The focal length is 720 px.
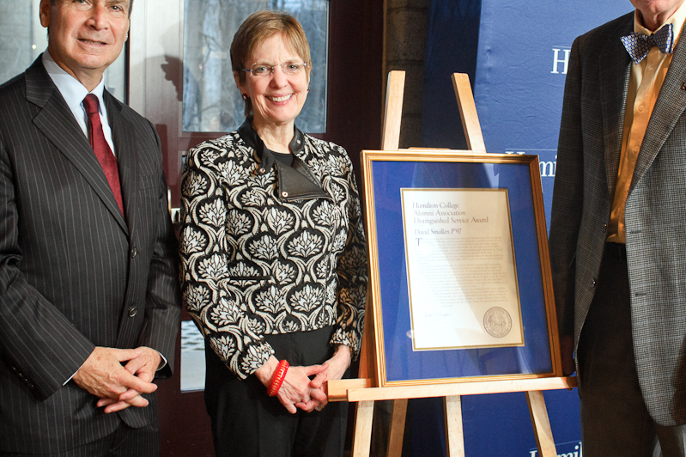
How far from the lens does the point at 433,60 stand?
247cm

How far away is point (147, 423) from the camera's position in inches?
63.9

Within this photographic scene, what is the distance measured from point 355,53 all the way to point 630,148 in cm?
142

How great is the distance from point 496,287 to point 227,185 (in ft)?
2.22

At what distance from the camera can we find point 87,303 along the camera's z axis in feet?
4.93

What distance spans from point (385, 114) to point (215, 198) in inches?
19.4

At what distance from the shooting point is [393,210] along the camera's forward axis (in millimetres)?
1690

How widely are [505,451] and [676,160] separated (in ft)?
4.50

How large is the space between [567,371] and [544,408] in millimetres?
107

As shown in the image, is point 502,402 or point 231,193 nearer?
point 231,193

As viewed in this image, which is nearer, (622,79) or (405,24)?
(622,79)

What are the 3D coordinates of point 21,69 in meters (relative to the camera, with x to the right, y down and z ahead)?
(-1.05, -0.53, 2.43)

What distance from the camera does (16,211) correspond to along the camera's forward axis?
1429 mm

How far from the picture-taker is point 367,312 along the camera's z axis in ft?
5.50

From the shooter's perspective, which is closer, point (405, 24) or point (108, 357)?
point (108, 357)

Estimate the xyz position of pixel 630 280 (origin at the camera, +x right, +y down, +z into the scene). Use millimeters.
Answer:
(606, 110, 1474)

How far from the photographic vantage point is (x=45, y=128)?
146cm

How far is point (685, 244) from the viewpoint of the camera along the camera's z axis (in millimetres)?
1439

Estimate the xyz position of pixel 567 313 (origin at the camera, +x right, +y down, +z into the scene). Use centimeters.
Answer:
(56, 21, 175)

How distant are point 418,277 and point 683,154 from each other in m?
0.64

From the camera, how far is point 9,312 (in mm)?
1413
